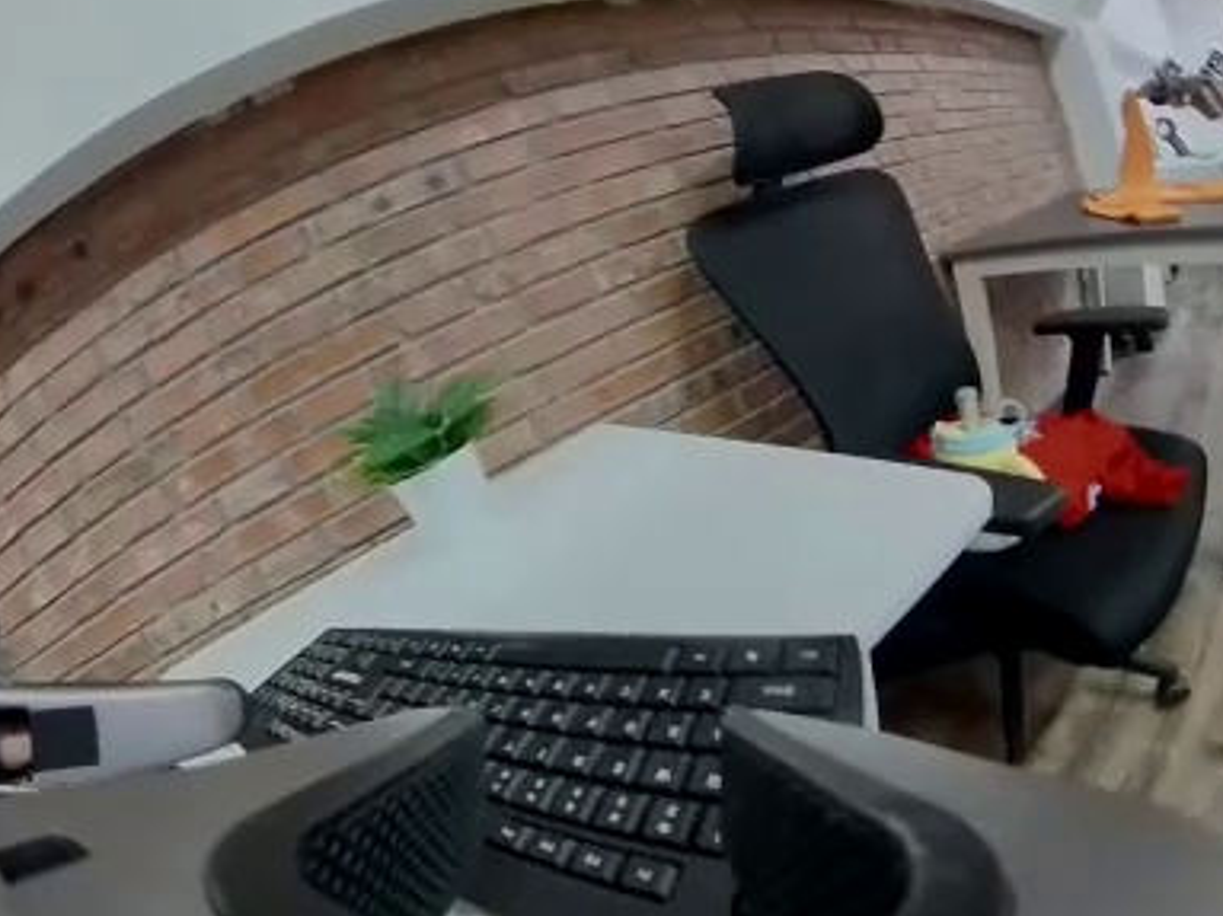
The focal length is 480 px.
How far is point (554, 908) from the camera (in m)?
0.13
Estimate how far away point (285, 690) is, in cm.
33.0
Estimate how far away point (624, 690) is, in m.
0.21
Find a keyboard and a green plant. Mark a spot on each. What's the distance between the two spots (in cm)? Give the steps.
Keyboard: pixel (601, 777), depth ≈ 17.0 cm
Green plant: pixel (403, 435), depth ≈ 44.7 cm
Offset across the image ≈ 24.2 cm
Depth offset = 44.7 - 17.0 = 27.7 cm
Straight-line distance = √(offset across the image² + depth offset²) = √(24.2² + 27.7²) = 36.8 cm
